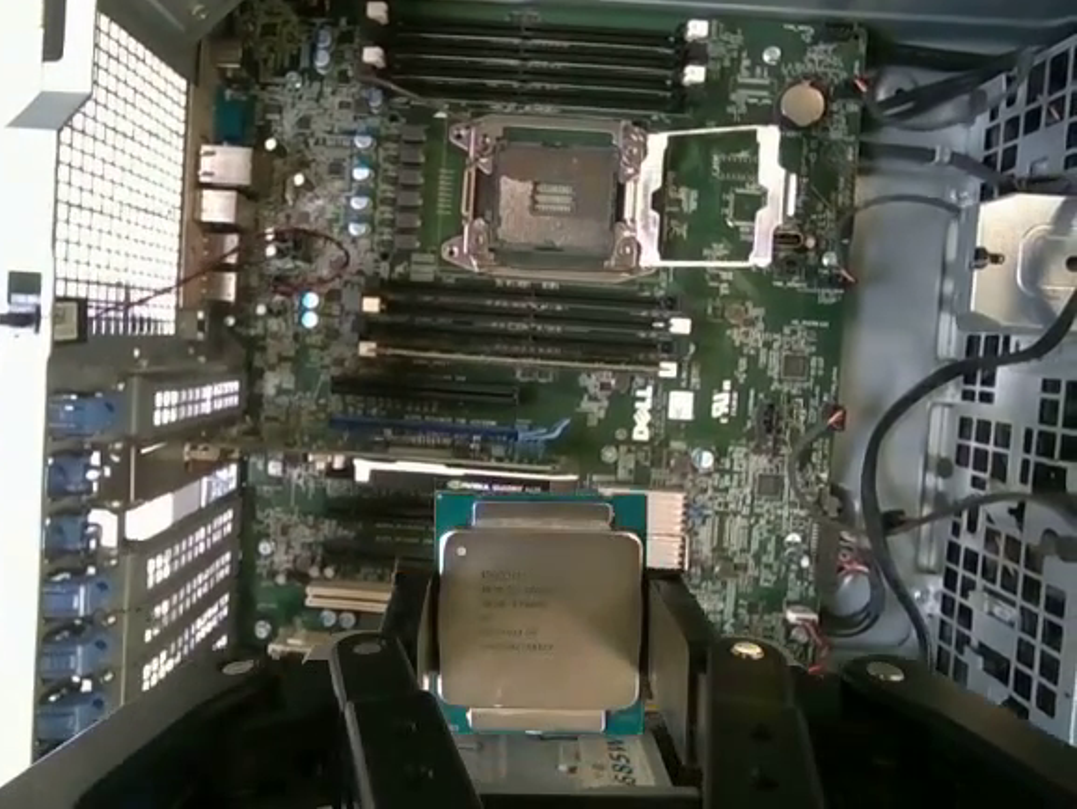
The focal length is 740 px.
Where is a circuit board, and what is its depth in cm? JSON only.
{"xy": [552, 273], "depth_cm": 35.3}
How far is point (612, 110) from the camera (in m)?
0.350
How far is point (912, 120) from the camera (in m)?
0.365
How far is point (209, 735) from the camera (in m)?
0.091
